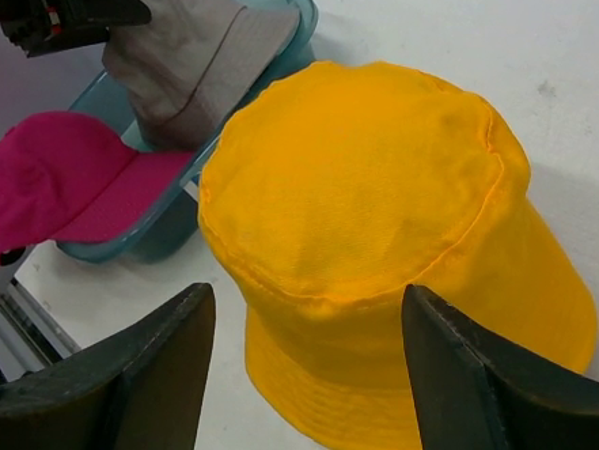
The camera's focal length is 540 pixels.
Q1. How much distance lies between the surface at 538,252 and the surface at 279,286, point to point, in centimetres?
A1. 13.4 centimetres

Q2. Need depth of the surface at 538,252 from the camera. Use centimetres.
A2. 26.4 centimetres

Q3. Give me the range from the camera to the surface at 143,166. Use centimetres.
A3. 55.0 centimetres

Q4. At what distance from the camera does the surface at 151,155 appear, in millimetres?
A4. 569 millimetres

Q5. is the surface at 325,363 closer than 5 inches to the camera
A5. No

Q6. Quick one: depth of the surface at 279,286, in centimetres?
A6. 22.5 centimetres

